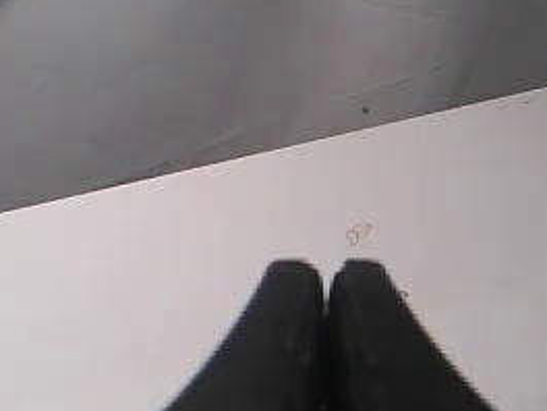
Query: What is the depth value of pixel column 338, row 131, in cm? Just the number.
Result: 101.6
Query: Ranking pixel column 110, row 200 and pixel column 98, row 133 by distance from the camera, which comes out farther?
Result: pixel column 98, row 133
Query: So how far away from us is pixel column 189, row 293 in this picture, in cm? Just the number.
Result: 55.6
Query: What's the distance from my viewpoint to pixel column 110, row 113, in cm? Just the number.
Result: 97.3
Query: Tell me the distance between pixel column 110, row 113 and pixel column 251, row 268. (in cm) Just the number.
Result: 45.0
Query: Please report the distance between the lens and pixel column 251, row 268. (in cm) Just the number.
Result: 56.4
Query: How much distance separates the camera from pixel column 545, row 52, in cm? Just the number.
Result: 100.1
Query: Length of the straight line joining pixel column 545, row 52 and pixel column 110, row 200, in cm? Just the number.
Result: 52.2
